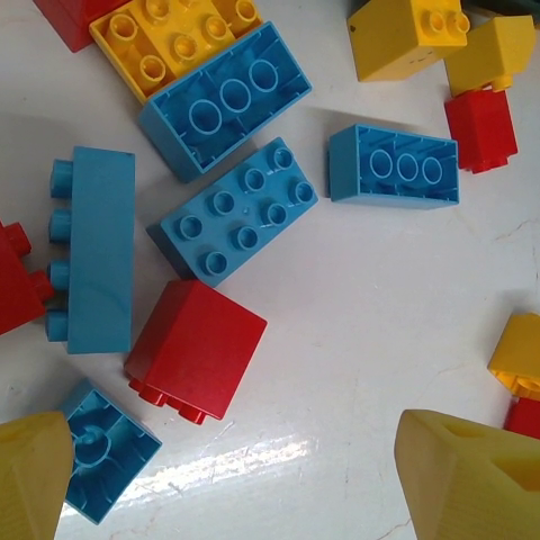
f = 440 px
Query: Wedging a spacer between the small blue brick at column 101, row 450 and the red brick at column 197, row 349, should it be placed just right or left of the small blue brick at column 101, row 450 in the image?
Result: right
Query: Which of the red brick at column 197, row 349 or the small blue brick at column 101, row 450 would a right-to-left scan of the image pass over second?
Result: the small blue brick
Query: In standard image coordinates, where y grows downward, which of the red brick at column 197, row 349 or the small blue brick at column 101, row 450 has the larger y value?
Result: the small blue brick
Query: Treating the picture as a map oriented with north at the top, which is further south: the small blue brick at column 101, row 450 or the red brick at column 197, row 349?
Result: the small blue brick
